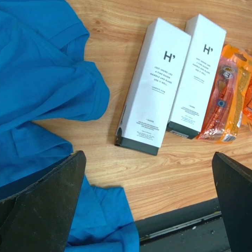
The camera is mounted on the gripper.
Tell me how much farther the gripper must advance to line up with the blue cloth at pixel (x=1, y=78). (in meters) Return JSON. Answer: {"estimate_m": 0.100}
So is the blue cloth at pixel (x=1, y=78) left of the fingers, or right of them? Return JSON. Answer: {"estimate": "left"}
